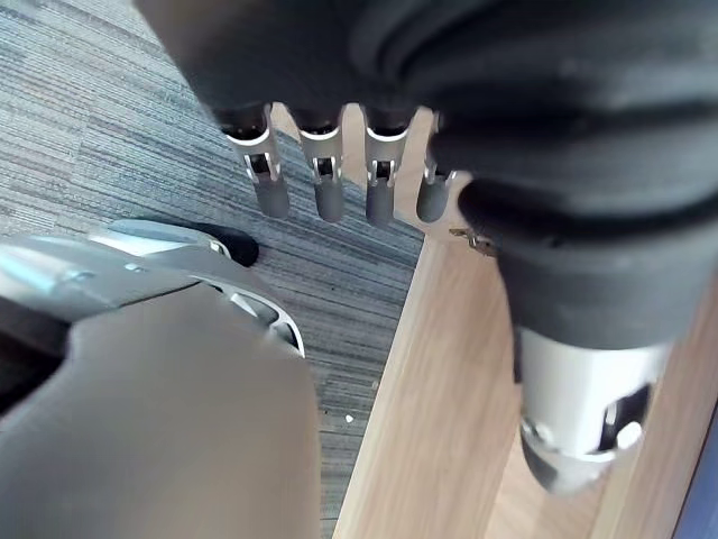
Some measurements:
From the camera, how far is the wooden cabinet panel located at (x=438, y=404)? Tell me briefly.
Maybe 711 millimeters.
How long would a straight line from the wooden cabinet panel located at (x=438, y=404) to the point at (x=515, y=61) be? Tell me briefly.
Straight line: 741 millimeters.
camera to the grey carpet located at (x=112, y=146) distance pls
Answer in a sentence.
I'd say 498 millimeters.
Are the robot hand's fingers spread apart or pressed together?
The fingers are spread apart, with gaps between them.
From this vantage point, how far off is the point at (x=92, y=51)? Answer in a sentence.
I'd say 475 millimeters.
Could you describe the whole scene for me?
A dark robotic hand with silver and grey fingers hangs over a grey, streaky carpet. Smooth pale robot body parts fill the lower left, and a light wooden piece of furniture stands on the right. A bit of blue shows in the bottom right corner.
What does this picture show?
It shows a close view of a robot's mechanical hand above a carpeted floor, next to light wooden furniture and smooth pale robot parts.
